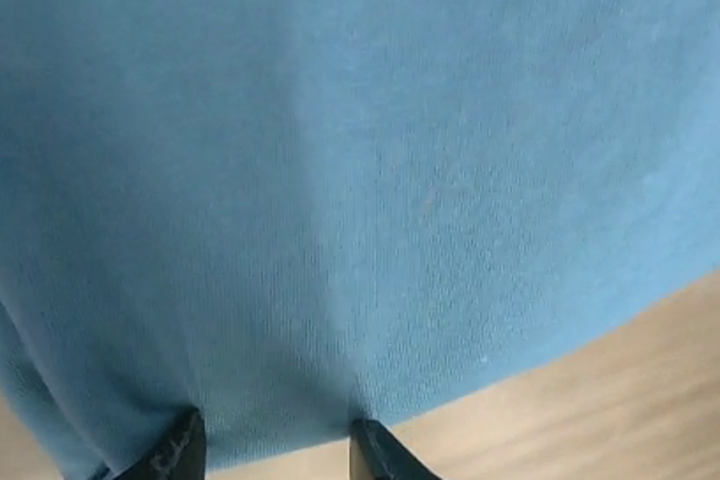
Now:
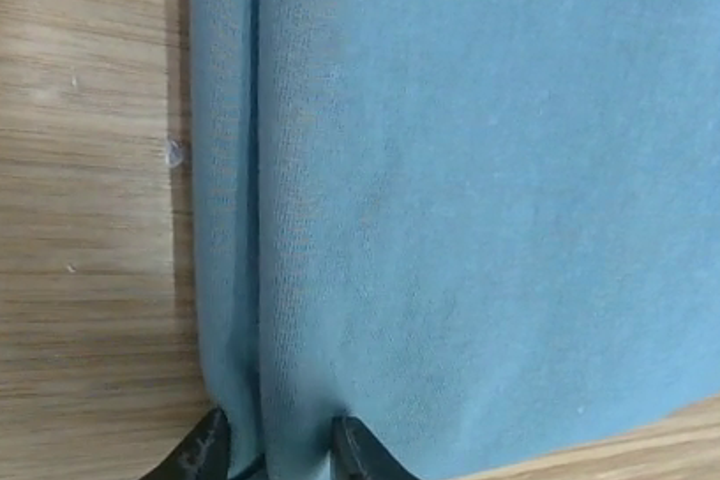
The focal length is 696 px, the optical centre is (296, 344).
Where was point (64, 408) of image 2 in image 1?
out of view
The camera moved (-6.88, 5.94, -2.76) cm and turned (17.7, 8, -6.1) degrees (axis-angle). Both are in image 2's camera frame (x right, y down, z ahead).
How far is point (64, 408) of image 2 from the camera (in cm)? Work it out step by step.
Same point in image 1: out of view, so can't triangulate
Depth: about 13.4 cm
